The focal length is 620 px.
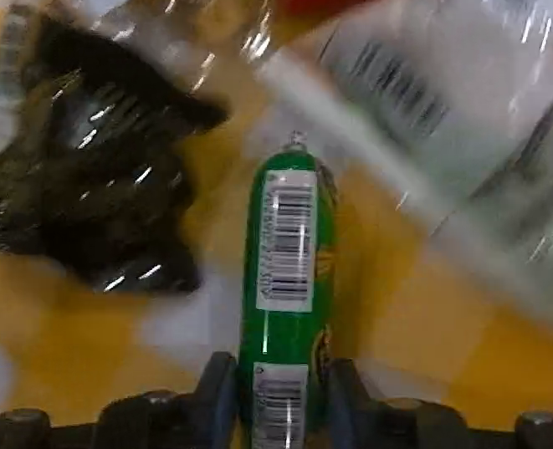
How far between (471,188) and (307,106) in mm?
40

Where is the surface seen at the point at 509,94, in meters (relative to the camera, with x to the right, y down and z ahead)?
(0.043, -0.025, 0.111)

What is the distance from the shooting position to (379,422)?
0.309 ft

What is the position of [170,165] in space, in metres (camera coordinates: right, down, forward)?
(-0.025, -0.014, 0.148)

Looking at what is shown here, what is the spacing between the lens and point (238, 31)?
15.2 cm

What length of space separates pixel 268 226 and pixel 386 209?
38 millimetres

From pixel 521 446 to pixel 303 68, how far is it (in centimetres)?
9.2

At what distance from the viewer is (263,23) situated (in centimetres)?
15.0

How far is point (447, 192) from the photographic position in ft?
0.409

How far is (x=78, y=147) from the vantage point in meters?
0.145

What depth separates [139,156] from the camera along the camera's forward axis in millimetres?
147

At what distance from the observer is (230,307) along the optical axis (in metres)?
0.156

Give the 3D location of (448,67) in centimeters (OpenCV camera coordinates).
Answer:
(3.2, -2.9, 11.2)

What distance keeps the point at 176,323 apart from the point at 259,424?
44 millimetres

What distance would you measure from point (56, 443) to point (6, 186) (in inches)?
3.30

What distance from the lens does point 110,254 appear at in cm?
15.1

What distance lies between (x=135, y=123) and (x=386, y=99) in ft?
0.197

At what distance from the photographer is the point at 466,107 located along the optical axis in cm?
11.4
